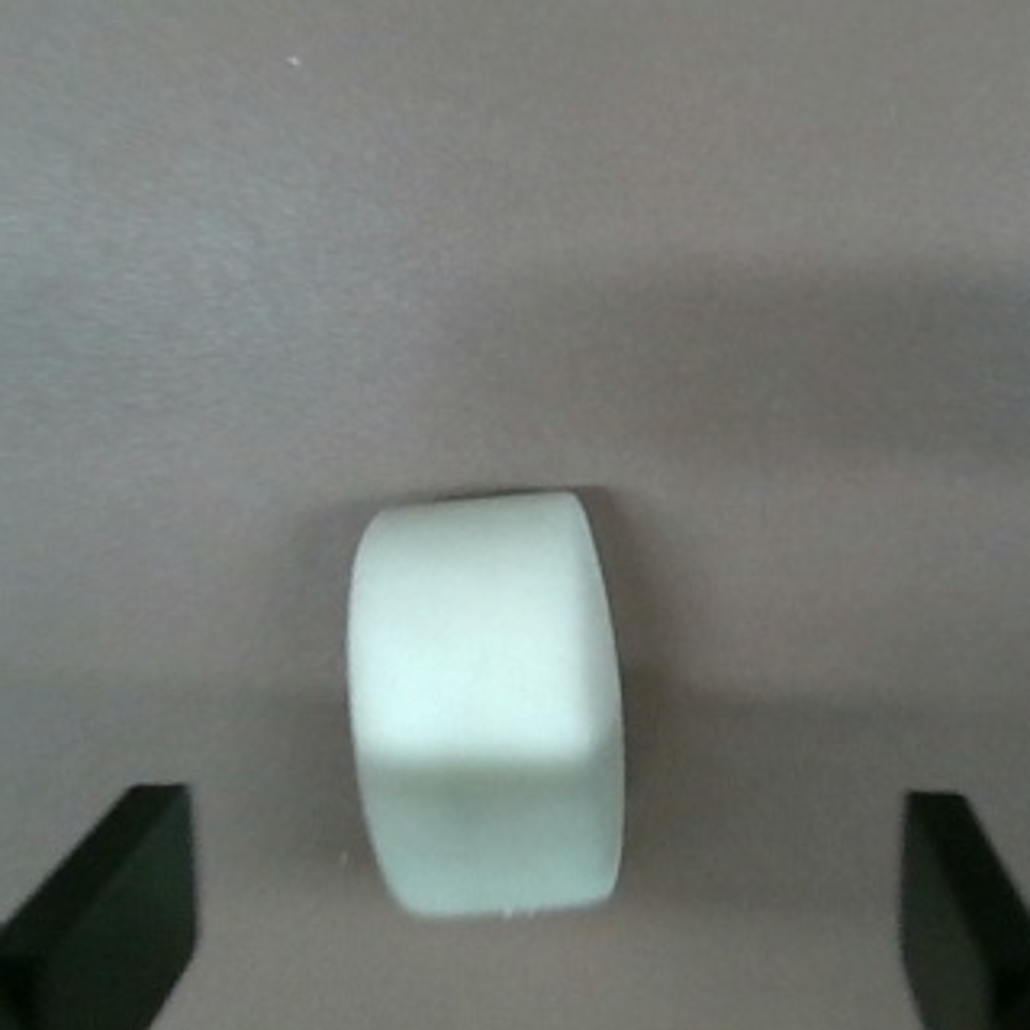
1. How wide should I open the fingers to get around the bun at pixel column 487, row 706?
3.7 cm.
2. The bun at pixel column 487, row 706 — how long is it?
5.9 cm.
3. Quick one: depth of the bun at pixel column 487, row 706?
16.5 cm.
